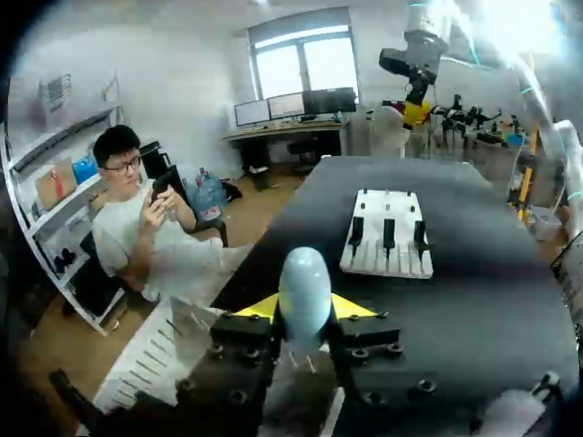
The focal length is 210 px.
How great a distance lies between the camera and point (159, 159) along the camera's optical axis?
1.71 meters

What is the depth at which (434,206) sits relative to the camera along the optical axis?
16.93 inches

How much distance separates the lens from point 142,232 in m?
0.57

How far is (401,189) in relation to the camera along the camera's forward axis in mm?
531

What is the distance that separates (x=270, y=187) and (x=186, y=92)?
1.62 meters

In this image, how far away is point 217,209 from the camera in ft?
6.80

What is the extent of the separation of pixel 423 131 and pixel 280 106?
1848 millimetres

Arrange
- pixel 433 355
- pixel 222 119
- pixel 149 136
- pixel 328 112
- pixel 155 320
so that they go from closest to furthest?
1. pixel 433 355
2. pixel 155 320
3. pixel 149 136
4. pixel 328 112
5. pixel 222 119

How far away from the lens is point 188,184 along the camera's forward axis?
2190mm

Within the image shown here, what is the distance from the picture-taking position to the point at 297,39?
7.152 feet

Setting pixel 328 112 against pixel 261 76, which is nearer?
pixel 328 112

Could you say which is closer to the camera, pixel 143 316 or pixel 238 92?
pixel 143 316

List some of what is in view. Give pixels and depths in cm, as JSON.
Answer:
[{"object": "case", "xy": [304, 283], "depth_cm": 8.9}]

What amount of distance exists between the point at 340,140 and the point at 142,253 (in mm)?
2076

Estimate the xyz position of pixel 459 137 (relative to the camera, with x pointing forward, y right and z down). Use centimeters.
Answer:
(143.6, 161.6, -79.5)

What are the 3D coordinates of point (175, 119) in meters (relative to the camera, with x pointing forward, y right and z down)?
(1.912, -1.325, -1.106)

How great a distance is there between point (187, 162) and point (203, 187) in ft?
1.69

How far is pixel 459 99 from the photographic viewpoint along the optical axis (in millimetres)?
1306
